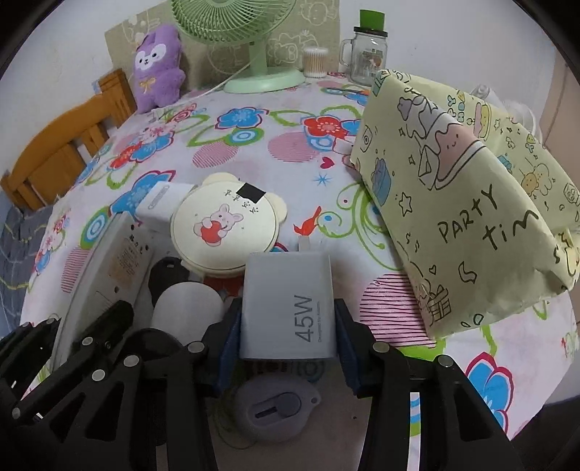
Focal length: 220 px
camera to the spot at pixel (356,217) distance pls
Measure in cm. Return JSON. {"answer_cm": 16.3}
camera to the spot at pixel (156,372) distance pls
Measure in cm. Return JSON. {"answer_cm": 6.1}
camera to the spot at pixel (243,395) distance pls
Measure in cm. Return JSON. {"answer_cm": 9.3}
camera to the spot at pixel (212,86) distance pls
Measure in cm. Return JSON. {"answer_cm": 41.0}
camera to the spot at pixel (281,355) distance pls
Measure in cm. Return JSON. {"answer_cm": 9.0}
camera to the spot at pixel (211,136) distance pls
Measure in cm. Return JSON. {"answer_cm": 24.7}
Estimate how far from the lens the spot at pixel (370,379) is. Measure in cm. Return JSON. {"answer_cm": 6.4}
